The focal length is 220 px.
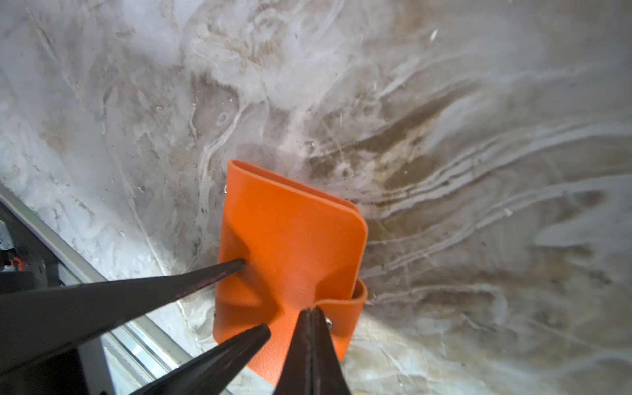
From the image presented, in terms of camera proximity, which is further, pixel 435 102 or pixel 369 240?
pixel 369 240

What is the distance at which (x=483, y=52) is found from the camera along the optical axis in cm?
7.1

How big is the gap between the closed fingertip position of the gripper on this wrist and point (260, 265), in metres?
0.034

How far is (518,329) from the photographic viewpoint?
0.083 m

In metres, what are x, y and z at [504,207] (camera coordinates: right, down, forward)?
(0.067, 0.004, 0.077)

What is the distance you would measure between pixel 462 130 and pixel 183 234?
0.540ft

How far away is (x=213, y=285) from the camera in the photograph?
14.9 cm

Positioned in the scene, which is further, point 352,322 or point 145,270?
point 145,270

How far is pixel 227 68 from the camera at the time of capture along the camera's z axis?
11.0 cm

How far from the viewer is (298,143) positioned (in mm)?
103

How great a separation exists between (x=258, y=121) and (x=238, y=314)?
9.7 cm

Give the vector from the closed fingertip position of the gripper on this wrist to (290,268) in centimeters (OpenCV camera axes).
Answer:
(-0.9, -2.0, 0.6)

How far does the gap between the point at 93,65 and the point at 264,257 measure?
0.175 m

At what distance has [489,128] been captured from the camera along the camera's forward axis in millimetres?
74

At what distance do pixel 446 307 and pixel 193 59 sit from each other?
6.47 inches

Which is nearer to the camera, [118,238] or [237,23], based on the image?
[237,23]

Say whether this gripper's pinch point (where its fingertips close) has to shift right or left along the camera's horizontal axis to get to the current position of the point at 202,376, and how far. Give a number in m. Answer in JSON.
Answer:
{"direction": "left", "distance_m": 0.043}

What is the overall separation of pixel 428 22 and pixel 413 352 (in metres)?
0.125

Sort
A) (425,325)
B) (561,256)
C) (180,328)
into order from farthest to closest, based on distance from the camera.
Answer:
(180,328) → (425,325) → (561,256)

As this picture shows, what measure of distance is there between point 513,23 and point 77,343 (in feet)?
0.525

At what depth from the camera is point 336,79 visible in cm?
9.1

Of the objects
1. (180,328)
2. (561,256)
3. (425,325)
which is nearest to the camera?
(561,256)

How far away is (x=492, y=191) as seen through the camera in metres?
0.078

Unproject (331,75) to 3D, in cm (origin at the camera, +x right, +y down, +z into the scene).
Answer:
(0.8, -4.6, 9.1)

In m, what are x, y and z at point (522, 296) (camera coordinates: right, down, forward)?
(0.077, 0.034, 0.080)

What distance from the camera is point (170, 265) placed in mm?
164

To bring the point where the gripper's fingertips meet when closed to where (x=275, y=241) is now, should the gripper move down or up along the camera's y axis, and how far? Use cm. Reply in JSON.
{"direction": "up", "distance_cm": 3.1}
